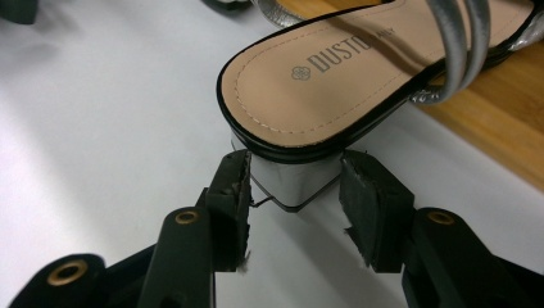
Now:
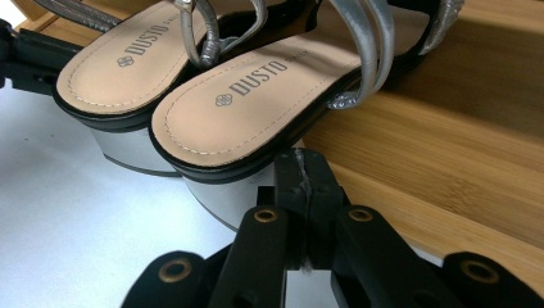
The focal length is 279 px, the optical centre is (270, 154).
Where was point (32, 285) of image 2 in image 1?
[137, 98]
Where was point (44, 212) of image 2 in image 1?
[150, 49]
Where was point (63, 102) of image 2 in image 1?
moved
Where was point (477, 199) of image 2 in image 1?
out of view
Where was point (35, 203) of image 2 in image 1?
[144, 40]
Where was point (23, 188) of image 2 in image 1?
[136, 27]
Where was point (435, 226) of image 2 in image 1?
[500, 129]
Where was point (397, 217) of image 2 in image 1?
[466, 114]
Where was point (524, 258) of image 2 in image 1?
out of view
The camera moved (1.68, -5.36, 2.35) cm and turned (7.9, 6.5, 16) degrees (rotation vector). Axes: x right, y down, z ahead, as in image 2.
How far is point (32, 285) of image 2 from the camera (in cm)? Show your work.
In image 1: (137, 98)
Lens distortion: small
With the camera's turn undone = (137, 98) rotated by (-7.9, -6.5, -16) degrees = (92, 180)
Shift in y = 180 - 285 = -105 px
Pixels from centre = 180 - 154 = 26 px
Depth = (focal length * move down - pixels from centre * move ahead) / shift = (279 * (-5.36) - 26 * 2.35) / (-105) = (-1495.44 - 61.1) / (-105) = -1556.54 / (-105) = 14.8 cm
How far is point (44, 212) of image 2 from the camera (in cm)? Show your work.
In image 1: (150, 49)
Lens distortion: small
With the camera's turn undone = (150, 49) rotated by (-7.9, -6.5, -16) degrees = (95, 127)
Shift in y = 127 - 212 = -85 px
Pixels from centre = 127 - 154 = -27 px
Depth = (focal length * move down - pixels from centre * move ahead) / shift = (279 * (-5.36) - (-27) * 2.35) / (-85) = (-1495.44 - (-63.45)) / (-85) = -1431.99 / (-85) = 16.8 cm
